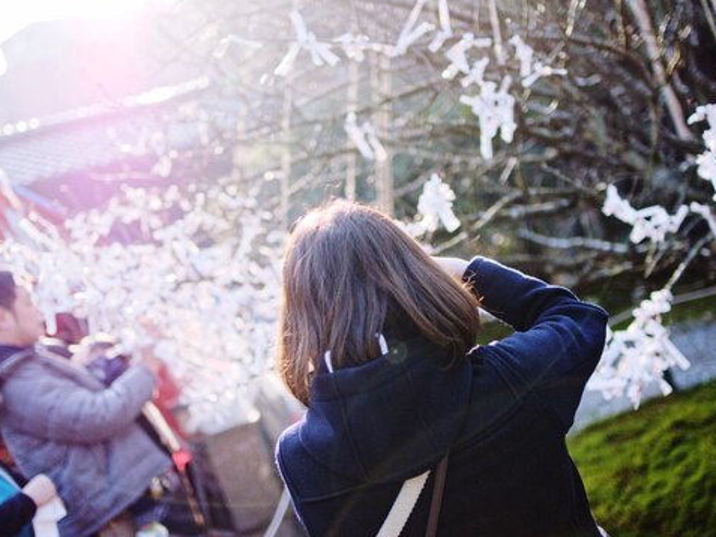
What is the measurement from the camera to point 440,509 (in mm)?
1428

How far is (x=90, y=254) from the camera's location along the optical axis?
4.36m

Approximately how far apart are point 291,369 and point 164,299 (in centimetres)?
311

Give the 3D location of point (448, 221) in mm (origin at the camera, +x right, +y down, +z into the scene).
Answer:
(305, -161, 2662)

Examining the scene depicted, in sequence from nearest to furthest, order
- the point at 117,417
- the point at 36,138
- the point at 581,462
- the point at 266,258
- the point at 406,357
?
the point at 406,357
the point at 117,417
the point at 581,462
the point at 266,258
the point at 36,138

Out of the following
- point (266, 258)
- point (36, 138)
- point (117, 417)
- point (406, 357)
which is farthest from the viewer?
point (36, 138)

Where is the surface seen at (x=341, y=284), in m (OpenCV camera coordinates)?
(-0.03, 0.03, 1.43)

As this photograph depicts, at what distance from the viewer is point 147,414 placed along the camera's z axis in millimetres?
3273

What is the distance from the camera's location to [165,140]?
5.33 m

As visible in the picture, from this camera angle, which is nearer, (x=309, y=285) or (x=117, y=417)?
(x=309, y=285)

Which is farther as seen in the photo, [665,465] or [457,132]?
[457,132]

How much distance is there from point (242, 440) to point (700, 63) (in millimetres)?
3439

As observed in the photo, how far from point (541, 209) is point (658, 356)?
185 cm

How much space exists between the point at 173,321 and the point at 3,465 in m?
1.77

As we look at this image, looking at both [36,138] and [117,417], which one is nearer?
[117,417]

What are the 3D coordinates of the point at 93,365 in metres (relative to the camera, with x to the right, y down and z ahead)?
(-1.16, 0.42, 3.41)

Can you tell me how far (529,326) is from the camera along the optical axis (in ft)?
5.44

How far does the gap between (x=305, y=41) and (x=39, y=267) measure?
2.12 meters

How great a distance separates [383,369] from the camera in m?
1.39

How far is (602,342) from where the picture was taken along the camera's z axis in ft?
5.06

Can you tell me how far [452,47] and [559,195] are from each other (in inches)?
64.7

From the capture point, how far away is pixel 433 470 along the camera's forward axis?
4.62 feet

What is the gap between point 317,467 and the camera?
142 cm
